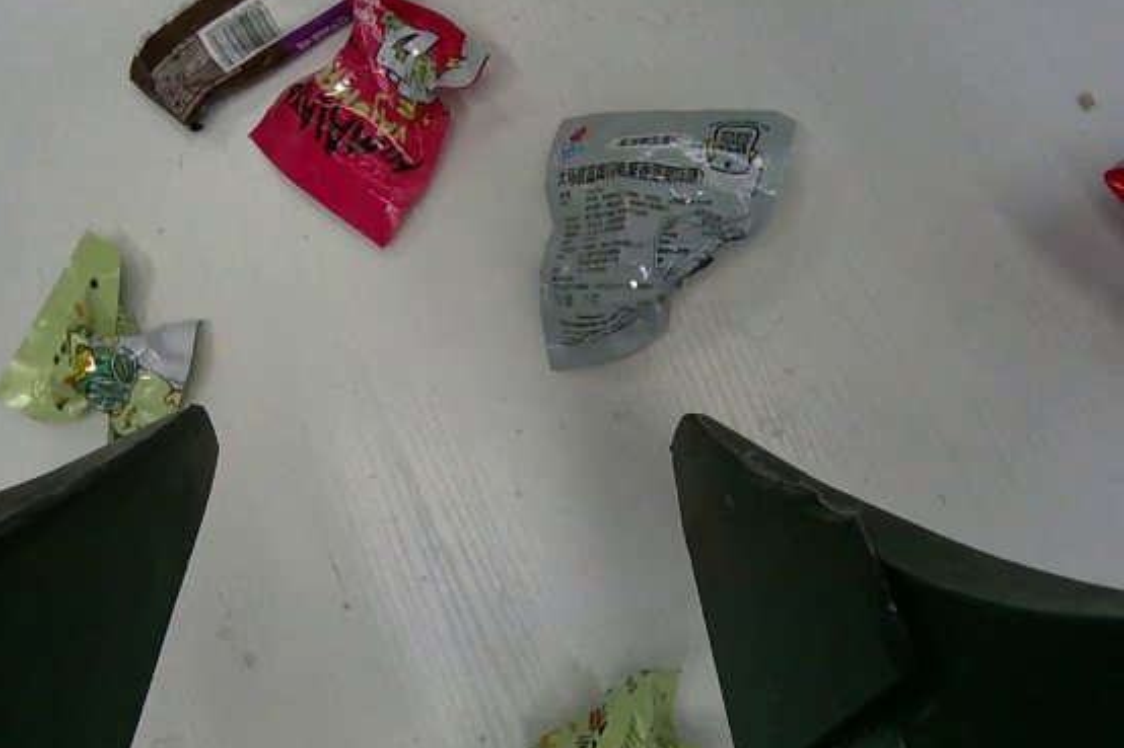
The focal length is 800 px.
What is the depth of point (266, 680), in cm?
32.1
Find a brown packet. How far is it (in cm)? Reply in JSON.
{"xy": [274, 3], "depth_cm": 33.7}
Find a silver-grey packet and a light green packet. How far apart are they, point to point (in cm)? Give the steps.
Silver-grey packet: pixel (648, 189), depth ~ 28.4 cm
Light green packet: pixel (84, 357), depth ~ 32.3 cm
Difference across the image ~ 23.0 cm
Depth difference = 32.3 - 28.4 = 3.9 cm
Distance = sqrt(difference across the image**2 + depth difference**2) = sqrt(23.0**2 + 3.9**2) = 23.3 cm
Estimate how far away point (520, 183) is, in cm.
32.2
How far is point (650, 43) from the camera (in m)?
0.316
